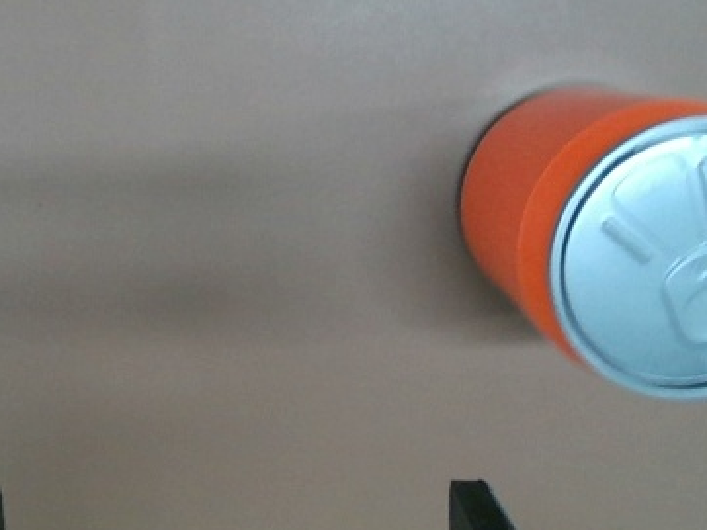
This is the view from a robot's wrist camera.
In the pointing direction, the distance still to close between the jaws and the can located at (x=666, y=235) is 10.5 inches.
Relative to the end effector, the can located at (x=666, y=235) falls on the right.
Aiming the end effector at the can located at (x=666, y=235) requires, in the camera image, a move up.
